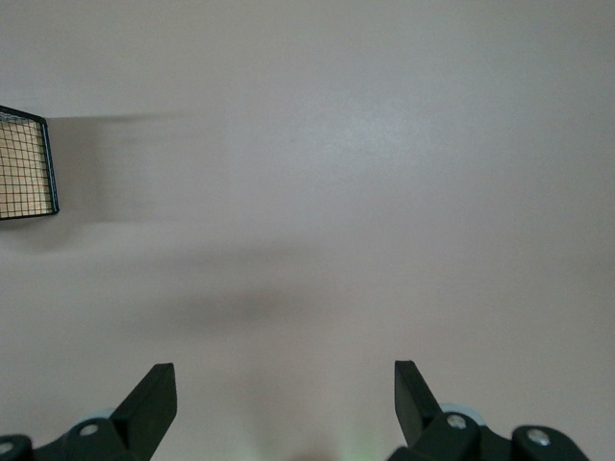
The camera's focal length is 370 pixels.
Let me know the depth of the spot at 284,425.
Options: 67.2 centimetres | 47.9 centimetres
67.2 centimetres
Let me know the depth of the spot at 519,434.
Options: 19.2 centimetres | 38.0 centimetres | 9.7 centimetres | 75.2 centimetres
9.7 centimetres
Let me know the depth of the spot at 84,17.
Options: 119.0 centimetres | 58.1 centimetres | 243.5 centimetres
58.1 centimetres
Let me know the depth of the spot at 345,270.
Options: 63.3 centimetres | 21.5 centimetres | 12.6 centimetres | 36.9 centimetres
63.3 centimetres
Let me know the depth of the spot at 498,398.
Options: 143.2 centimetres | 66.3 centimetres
66.3 centimetres
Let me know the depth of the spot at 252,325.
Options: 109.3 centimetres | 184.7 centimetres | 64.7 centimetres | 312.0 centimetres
64.7 centimetres
